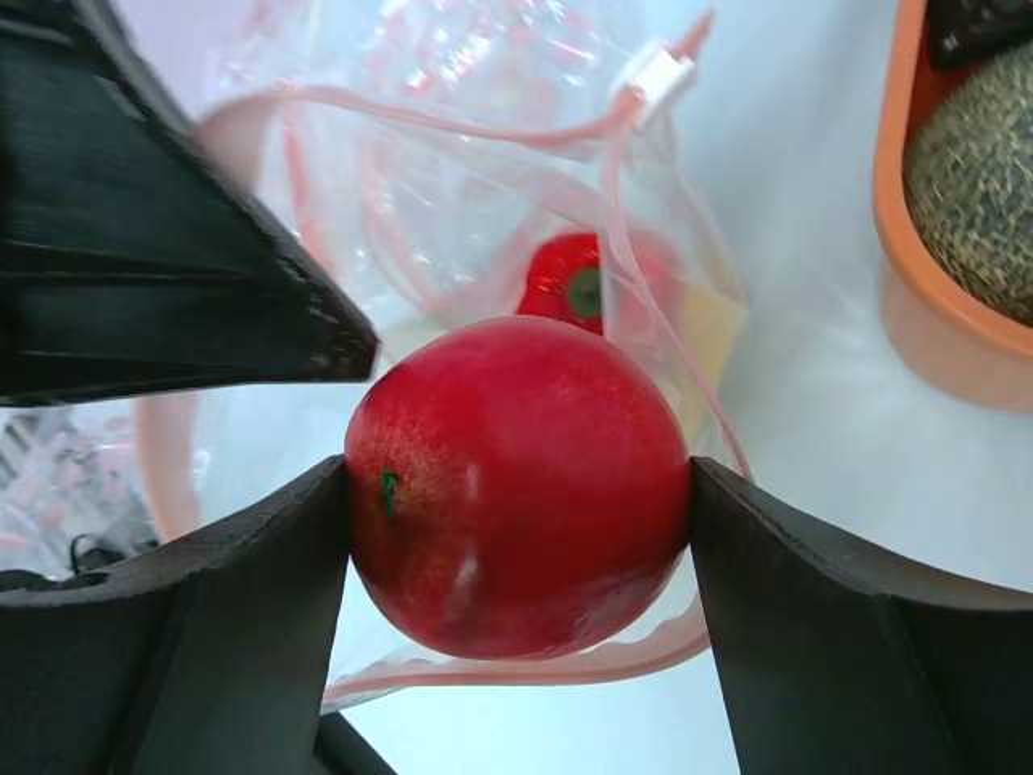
For my lab report, what is the width of the round red toy fruit (millimetres)? Roughly is fine. 70 mm
